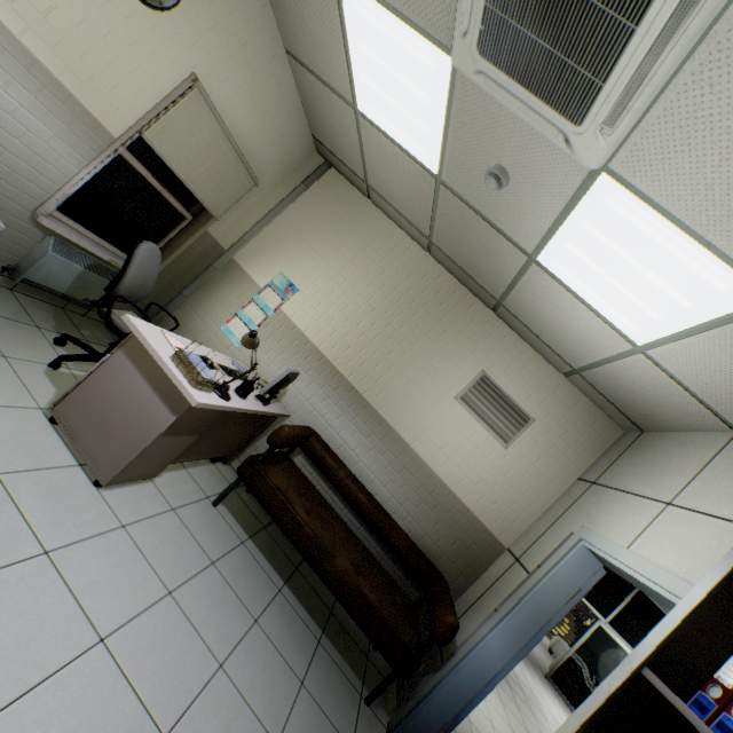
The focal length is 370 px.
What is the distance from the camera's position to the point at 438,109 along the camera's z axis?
2422mm

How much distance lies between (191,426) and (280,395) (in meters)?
1.61

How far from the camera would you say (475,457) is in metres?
3.85

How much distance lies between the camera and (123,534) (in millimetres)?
2225

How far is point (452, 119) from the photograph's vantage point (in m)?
2.38

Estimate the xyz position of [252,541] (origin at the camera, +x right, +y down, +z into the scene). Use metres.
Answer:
(-1.02, 1.57, 3.29)

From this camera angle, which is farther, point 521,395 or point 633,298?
point 521,395

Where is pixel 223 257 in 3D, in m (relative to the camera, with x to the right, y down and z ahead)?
(-1.75, -1.34, 4.49)

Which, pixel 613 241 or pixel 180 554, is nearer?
pixel 613 241

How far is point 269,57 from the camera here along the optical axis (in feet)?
11.1

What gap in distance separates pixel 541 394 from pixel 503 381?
1.33ft

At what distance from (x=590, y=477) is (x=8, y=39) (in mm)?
5423

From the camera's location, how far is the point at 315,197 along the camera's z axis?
4.56 metres

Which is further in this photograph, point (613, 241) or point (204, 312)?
point (204, 312)

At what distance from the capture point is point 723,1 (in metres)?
1.11

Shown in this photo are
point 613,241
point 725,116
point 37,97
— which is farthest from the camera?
point 37,97

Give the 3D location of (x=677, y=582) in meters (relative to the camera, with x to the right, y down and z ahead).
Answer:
(1.62, 1.12, 1.90)

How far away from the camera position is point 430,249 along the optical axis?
418 centimetres

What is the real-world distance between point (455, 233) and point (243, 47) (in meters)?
2.43

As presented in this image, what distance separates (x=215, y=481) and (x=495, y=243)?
3.36m

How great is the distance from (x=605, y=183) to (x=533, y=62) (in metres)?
0.68

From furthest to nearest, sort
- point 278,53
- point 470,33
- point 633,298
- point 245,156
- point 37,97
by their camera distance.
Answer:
point 245,156 > point 278,53 > point 37,97 > point 633,298 > point 470,33

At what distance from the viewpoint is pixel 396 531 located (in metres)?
3.68
